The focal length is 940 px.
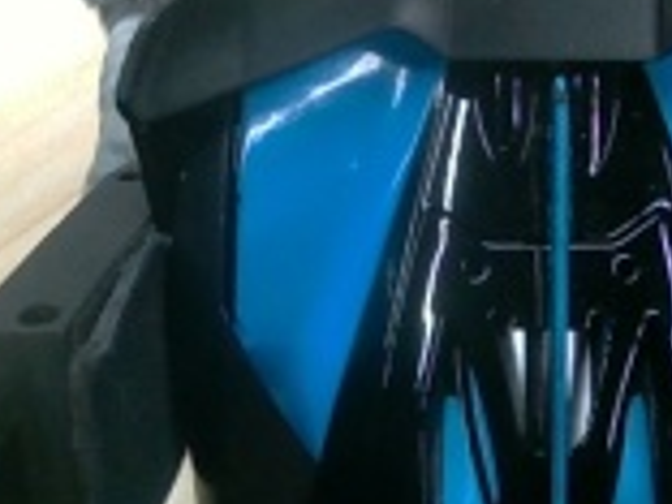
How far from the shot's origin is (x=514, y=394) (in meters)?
0.073

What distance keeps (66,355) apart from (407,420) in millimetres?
26

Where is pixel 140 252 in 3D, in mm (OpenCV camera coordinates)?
(-16, 0, 79)

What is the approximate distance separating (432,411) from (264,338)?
0.015m

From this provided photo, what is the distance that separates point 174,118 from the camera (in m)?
0.075

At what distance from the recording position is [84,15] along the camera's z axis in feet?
0.897

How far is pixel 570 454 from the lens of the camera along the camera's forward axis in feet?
0.239

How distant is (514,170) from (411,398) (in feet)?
0.064

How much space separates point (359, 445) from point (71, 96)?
205 mm

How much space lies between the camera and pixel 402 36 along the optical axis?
2.80 inches

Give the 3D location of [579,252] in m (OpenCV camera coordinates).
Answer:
(0.019, 0.000, 0.071)

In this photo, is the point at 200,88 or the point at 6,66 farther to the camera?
the point at 6,66

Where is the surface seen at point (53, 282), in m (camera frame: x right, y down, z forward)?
(-0.021, 0.002, 0.074)

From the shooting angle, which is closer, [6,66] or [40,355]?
[40,355]

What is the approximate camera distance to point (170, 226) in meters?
0.081

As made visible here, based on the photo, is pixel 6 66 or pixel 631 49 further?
pixel 6 66

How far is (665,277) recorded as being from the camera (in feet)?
0.228

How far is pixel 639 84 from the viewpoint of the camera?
68 millimetres

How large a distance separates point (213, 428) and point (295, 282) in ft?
0.049

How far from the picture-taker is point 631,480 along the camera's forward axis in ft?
0.239
